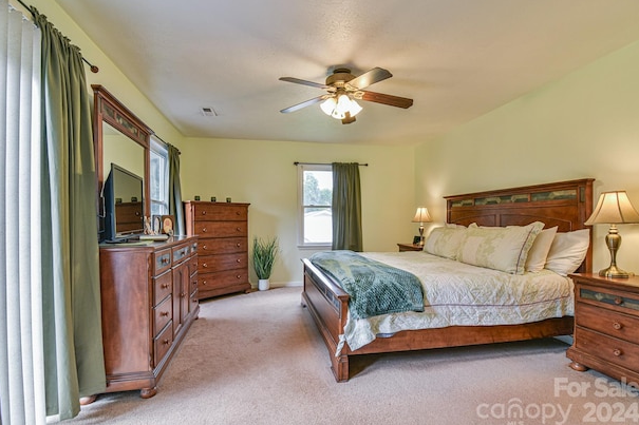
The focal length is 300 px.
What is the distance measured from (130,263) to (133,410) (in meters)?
0.91

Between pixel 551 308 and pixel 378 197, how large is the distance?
11.2 ft

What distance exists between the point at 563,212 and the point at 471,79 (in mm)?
1534

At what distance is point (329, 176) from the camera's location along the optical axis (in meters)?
5.51

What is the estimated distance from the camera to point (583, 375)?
222 cm

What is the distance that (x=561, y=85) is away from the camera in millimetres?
2894

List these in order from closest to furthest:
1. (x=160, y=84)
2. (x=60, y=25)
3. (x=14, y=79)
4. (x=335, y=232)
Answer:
(x=14, y=79)
(x=60, y=25)
(x=160, y=84)
(x=335, y=232)

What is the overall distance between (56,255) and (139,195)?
1307 mm

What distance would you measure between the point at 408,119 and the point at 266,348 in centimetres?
330

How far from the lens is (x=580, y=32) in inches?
84.7

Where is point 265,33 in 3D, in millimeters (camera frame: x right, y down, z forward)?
(-381, -1280, 2186)

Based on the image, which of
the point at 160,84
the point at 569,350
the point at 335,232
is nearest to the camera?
the point at 569,350

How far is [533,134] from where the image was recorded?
3.20 meters

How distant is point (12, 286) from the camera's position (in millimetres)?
1491

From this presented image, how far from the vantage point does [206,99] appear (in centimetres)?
342

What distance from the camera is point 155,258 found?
2.13 meters

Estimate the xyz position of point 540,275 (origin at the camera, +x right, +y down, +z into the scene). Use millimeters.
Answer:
(1924, 552, 2602)

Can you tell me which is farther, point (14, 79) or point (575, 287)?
point (575, 287)

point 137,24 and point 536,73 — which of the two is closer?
point 137,24

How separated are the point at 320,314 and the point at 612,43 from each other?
10.8 feet

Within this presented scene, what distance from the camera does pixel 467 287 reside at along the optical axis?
243 cm

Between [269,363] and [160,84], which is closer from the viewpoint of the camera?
[269,363]

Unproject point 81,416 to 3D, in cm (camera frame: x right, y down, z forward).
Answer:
(-141, 122, 183)
